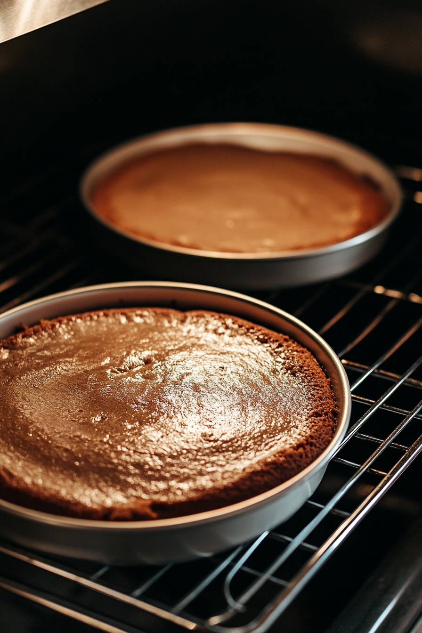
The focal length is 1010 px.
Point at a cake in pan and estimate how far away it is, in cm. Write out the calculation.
Position in the image: (239, 198)
Edges: (94, 193), (388, 206)
Apparent span = sqrt((388 - 94)**2 + (206 - 193)**2) = 294 px
Physical span ~ 22.4 cm
Distance from the camera = focal length * physical span / apparent span = 1010 * 22.4 / 294 = 77.0 cm
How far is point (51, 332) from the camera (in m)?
0.612
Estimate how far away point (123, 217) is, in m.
0.739
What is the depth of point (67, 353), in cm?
59.5
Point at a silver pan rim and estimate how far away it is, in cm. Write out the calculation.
Position in the image: (236, 134)
Edges: (84, 173), (400, 193)
Apparent span = sqrt((400 - 84)**2 + (193 - 173)**2) = 317 px
Physical span ~ 25.5 cm
Distance from the camera = focal length * physical span / apparent span = 1010 * 25.5 / 317 = 81.2 cm
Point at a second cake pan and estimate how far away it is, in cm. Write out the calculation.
Position in the image: (245, 262)
Edges: (85, 206), (396, 214)
Apparent span = sqrt((396 - 85)**2 + (214 - 206)**2) = 311 px
Physical span ~ 21.3 cm
Distance from the camera = focal length * physical span / apparent span = 1010 * 21.3 / 311 = 69.2 cm
